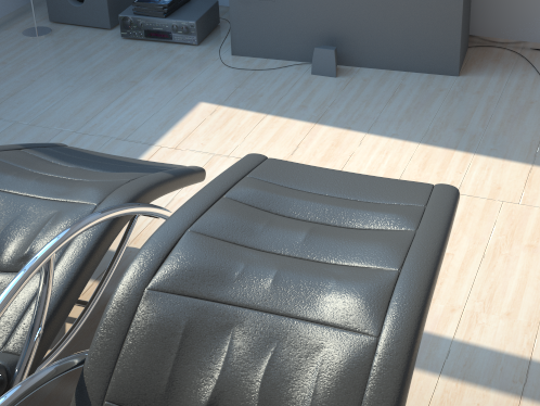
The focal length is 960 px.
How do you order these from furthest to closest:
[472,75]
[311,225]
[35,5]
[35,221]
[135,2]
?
1. [35,5]
2. [135,2]
3. [472,75]
4. [35,221]
5. [311,225]

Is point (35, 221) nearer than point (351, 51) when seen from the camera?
Yes

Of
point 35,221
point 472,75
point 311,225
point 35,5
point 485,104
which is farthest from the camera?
point 35,5

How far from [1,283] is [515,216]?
1924 mm

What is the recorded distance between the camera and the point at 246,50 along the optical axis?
506cm

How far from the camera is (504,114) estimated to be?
14.4ft

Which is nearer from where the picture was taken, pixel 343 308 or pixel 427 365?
pixel 343 308

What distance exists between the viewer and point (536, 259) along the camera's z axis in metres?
3.39

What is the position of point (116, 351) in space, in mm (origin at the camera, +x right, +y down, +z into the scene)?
(-334, 323, 2180)

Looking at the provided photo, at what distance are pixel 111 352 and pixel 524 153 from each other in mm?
2425

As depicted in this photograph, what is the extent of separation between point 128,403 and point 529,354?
139 centimetres

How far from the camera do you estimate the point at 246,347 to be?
7.00 ft

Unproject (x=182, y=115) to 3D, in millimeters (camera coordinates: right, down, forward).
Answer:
(-403, -407, 4507)

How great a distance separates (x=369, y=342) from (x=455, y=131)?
2.38 metres

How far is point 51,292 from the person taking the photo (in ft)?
8.00

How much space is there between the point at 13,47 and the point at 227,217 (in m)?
3.28

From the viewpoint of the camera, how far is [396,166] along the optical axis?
4.01m

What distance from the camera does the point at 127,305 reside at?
222 centimetres

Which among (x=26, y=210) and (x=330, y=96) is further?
(x=330, y=96)

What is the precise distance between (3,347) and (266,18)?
2.82m

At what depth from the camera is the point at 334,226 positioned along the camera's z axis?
2422mm

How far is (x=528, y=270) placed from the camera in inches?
132

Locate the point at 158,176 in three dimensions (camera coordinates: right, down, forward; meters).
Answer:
(-0.34, -0.08, 3.04)
